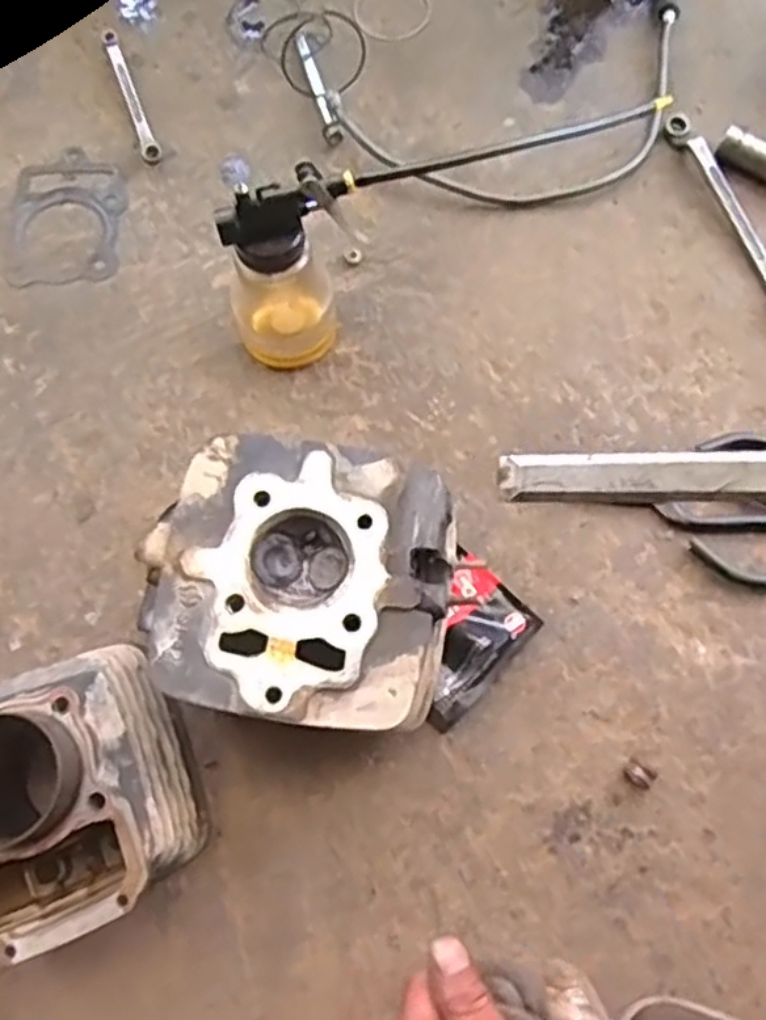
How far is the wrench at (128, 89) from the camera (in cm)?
64.7
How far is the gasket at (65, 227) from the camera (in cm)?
62.1
